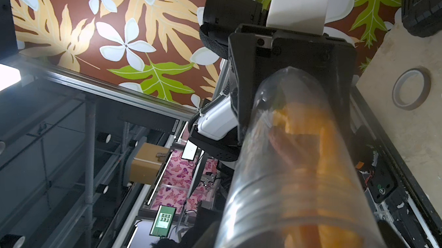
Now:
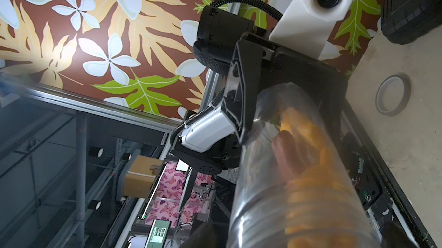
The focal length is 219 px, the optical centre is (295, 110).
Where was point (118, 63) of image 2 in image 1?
[135, 48]
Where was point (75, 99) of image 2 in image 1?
[91, 83]
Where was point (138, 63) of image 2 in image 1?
[154, 49]
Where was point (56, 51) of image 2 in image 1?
[74, 35]
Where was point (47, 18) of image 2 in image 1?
[66, 0]
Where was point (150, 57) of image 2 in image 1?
[165, 43]
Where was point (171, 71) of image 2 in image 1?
[186, 58]
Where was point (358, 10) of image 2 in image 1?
[376, 2]
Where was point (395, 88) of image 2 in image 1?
[414, 82]
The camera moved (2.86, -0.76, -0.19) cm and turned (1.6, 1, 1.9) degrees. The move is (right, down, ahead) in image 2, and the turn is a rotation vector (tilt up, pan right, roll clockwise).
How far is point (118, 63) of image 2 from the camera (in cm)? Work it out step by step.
In image 1: (135, 48)
Lens distortion: small, but non-square pixels can throw off triangulation
Depth by eye ~ 63.2 cm
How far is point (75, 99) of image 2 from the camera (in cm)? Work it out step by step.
In image 1: (91, 83)
Lens distortion: small
Without the rotation = (91, 83) rotated by (-1.6, -1, -1.9) degrees = (84, 96)
Disparity in x = 84 - 75 = 9 px, too small to triangulate
Depth by eye ~ 64.8 cm
